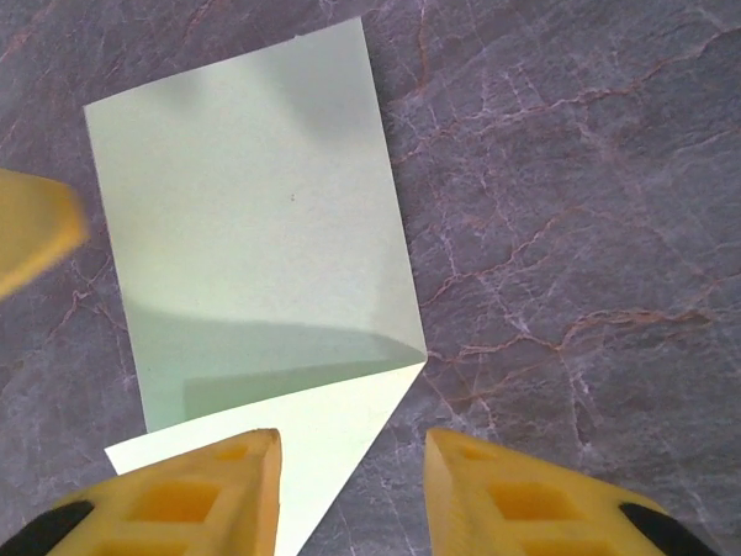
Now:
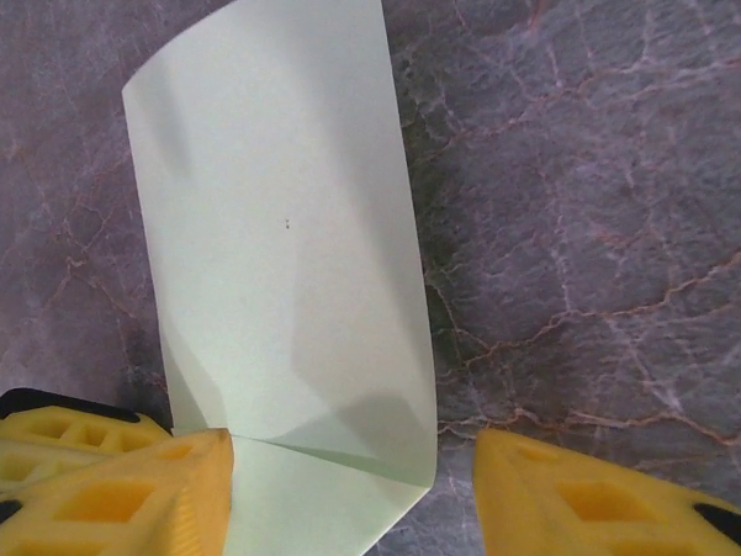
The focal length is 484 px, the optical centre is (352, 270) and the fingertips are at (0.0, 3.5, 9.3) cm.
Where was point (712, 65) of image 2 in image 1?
[520, 111]
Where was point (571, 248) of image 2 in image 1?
[453, 232]
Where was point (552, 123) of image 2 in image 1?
[435, 152]
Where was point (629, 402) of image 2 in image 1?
[497, 332]
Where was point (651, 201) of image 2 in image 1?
[497, 196]
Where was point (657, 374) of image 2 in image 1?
[512, 309]
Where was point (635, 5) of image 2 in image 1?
[476, 79]
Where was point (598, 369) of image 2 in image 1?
[476, 312]
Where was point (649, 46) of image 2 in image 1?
[486, 102]
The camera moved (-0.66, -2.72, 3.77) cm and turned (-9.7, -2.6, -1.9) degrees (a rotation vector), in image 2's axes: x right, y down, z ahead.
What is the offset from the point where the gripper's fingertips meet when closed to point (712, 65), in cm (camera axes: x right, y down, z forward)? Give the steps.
Match in image 1: (520, 111)
Lens distortion: small
Without the rotation = (520, 111) rotated by (9.7, 2.6, 1.9) degrees = (566, 17)
Shift in x = 566 - 712 = -146 px
Pixels from centre = 566 - 352 = 214 px
Depth = (focal length × move right - pixels from centre × move ahead) / shift = (484 × (-0.66) - 214 × 3.77) / (-146) = (-319.44 - 806.78) / (-146) = -1126.22 / (-146) = 7.7 cm
Right of the camera = (x - centre x) × depth / focal length = (712 - 352) × 7.7 / 484 = 5.7 cm
Down from the camera = (y - centre y) × depth / focal length = (65 - 270) × 7.7 / 484 = -3.3 cm
From the fingertips = (right, down, depth) - fingertips = (5.7, -3.3, 7.7) - (0.0, 3.5, 9.3) = (5.7, -6.8, -1.6) cm
Between the fingers? no
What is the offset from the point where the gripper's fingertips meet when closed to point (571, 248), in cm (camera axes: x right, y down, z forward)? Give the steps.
Match in image 1: (453, 232)
Lens distortion: small
Without the rotation = (453, 232) rotated by (9.7, 2.6, 1.9) degrees = (482, 151)
Shift in y = 151 - 248 = -97 px
Pixels from centre = 151 - 270 = -119 px
Depth = (focal length × move down - pixels from centre × move ahead) / shift = (484 × (-2.72) - (-119) × 3.77) / (-97) = (-1316.48 - (-448.63)) / (-97) = -867.85 / (-97) = 8.9 cm
Right of the camera = (x - centre x) × depth / focal length = (571 - 352) × 8.9 / 484 = 4.0 cm
Down from the camera = (y - centre y) × depth / focal length = (248 - 270) × 8.9 / 484 = -0.4 cm
From the fingertips = (right, down, depth) - fingertips = (4.0, -0.4, 8.9) - (0.0, 3.5, 9.3) = (4.0, -3.9, -0.4) cm
Between the fingers? no
